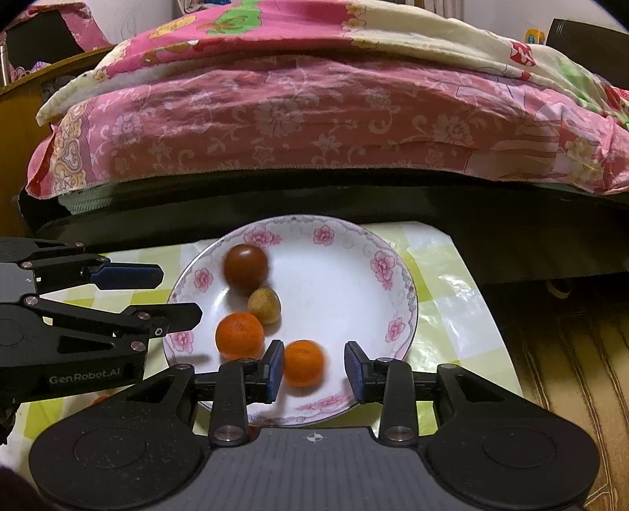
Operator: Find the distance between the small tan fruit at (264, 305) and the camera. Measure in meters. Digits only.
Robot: 0.203
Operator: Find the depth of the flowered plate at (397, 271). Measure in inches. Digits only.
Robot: 8.3
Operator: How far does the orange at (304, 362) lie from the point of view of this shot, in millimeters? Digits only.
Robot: 169
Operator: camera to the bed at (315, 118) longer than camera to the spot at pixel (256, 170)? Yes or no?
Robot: No
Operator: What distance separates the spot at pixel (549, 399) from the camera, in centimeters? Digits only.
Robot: 38.1
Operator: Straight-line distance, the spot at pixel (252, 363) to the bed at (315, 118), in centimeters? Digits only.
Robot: 21.3
